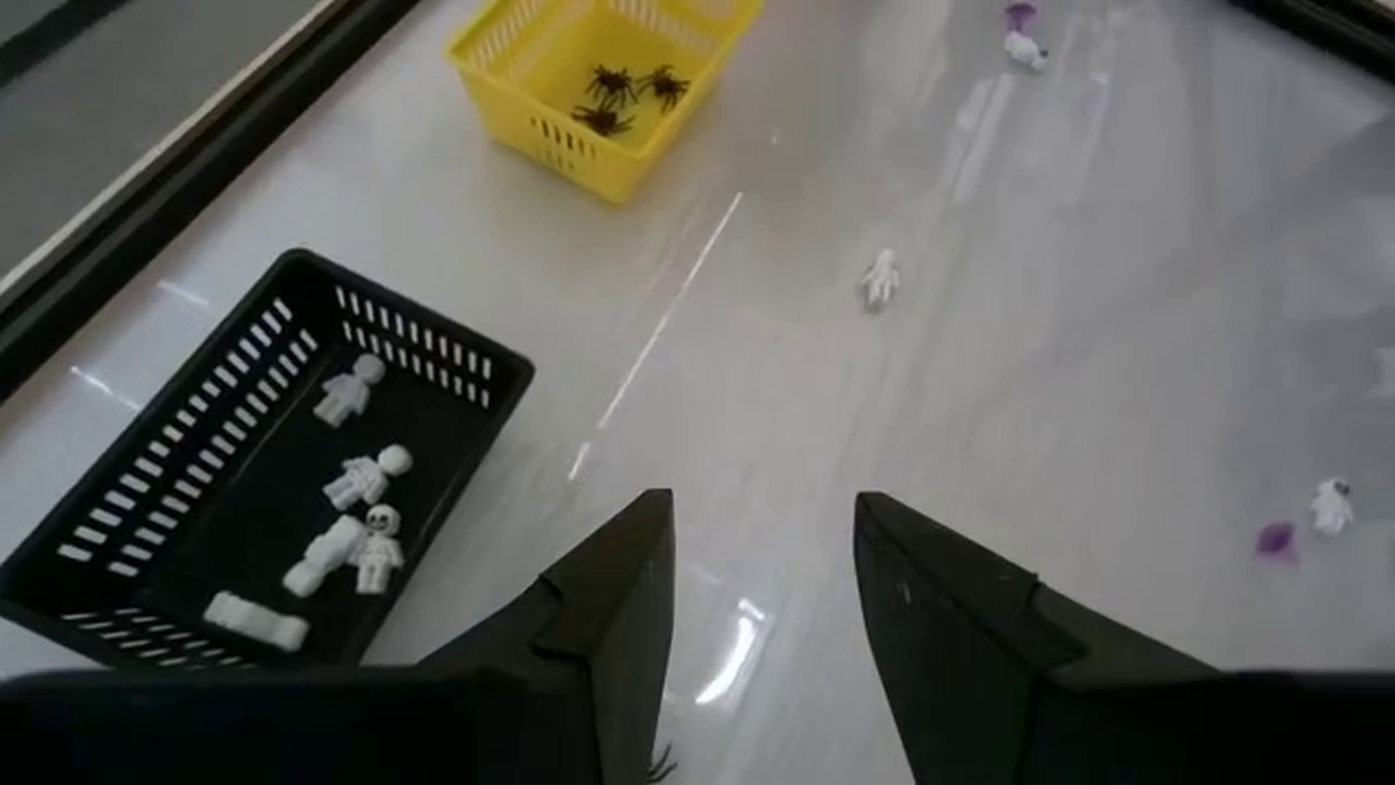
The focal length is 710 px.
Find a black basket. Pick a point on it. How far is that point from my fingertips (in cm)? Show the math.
Where the fingertips would meet: pixel (769, 522), depth ≈ 11.0 cm
Black basket: pixel (262, 491), depth ≈ 29.1 cm
Forward = object depth − fingertip depth = 29.1 − 11.0 = 18.1 cm
Right of the fingertips ≈ -19.4 cm
Down from the fingertips ≈ 1.9 cm
Total distance = √(forward² + right² + down²) = √(18.1² + (-19.4)² + 1.9²) = 26.6 cm
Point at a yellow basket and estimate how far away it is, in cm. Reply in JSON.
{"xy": [600, 77], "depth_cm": 41.6}
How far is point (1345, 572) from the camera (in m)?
0.395
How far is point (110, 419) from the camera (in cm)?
29.5
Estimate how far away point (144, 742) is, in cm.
3.6
